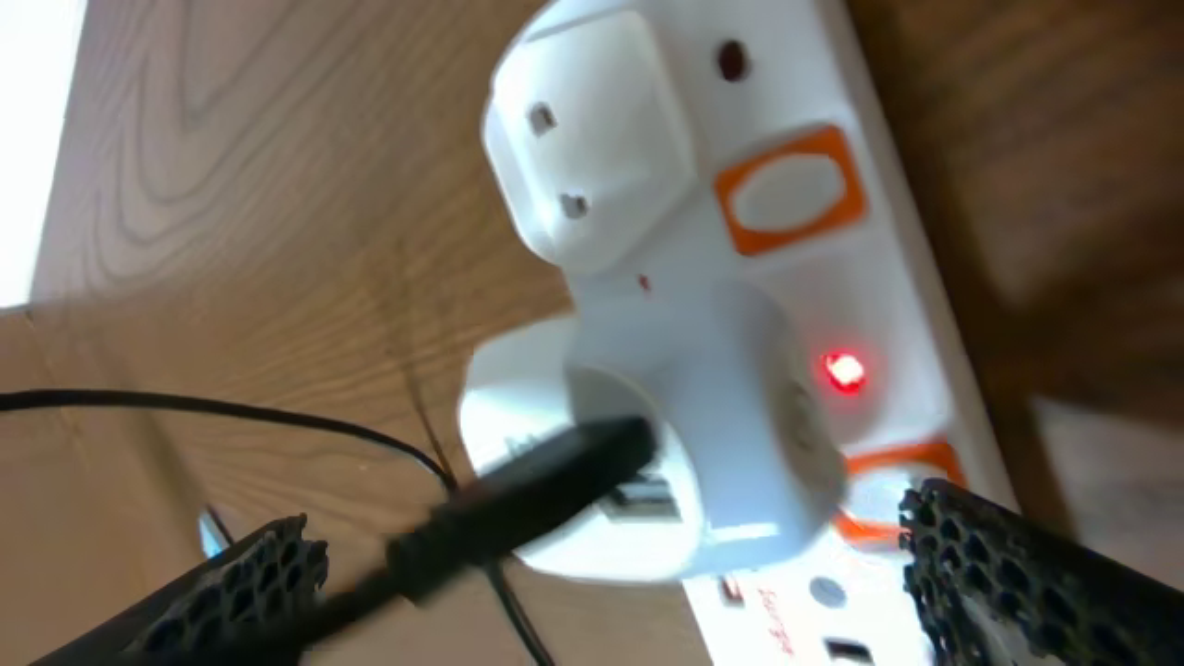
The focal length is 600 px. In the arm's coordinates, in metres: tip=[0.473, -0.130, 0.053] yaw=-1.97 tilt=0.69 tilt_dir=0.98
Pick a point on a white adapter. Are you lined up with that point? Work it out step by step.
White adapter: at (685, 444)
Going straight down, the gripper lands at: (602, 536)
Error right in the picture ≈ 0.014 m
Error up in the picture ≈ 0.022 m
Picture right, in the arm's axes = (cos(yaw), sin(yaw)) = (cos(-1.97), sin(-1.97)) = (-0.389, -0.921)
Picture up, in the arm's axes = (-sin(yaw), cos(yaw)) = (0.921, -0.389)
Move = error right · picture right + error up · picture up = 0.014 · (-0.389, -0.921) + 0.022 · (0.921, -0.389) = (0.015, -0.021) m
Target = tip + move = (0.473, -0.130) + (0.015, -0.021) = (0.488, -0.151) m
Length of the move = √(0.015² + (-0.021)²) = 0.026 m
Lined up (within 0.02 m)? 0.026 ≥ 0.02, so no
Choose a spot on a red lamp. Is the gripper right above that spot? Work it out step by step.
Red lamp: at (842, 370)
Going straight down, the gripper lands at: (602, 536)
Error right in the picture ≈ 0.024 m
Error up in the picture ≈ 0.025 m
Picture right, in the arm's axes = (cos(yaw), sin(yaw)) = (cos(-1.97), sin(-1.97)) = (-0.389, -0.921)
Picture up, in the arm's axes = (-sin(yaw), cos(yaw)) = (0.921, -0.389)
Move = error right · picture right + error up · picture up = 0.024 · (-0.389, -0.921) + 0.025 · (0.921, -0.389) = (0.014, -0.032) m
Target = tip + move = (0.473, -0.130) + (0.014, -0.032) = (0.487, -0.162) m
Length of the move = √(0.014² + (-0.032)²) = 0.035 m
Lined up (within 0.02 m)? 0.035 ≥ 0.02, so no
